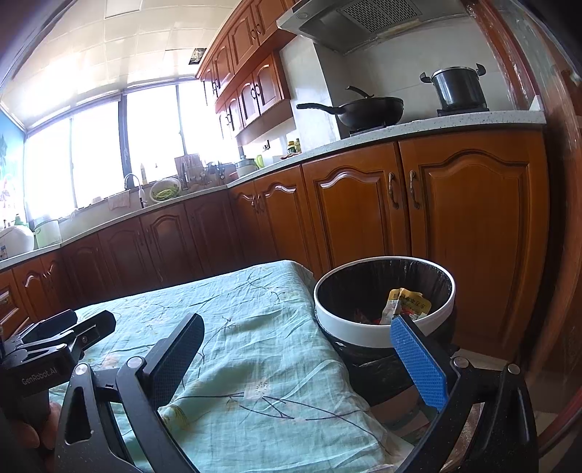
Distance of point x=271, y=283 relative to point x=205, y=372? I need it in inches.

Roughly 9.3 inches.

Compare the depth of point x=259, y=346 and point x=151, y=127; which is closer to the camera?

Point x=259, y=346.

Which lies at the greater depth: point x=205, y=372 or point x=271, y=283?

Point x=271, y=283.

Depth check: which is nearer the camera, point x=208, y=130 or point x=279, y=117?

Point x=279, y=117.

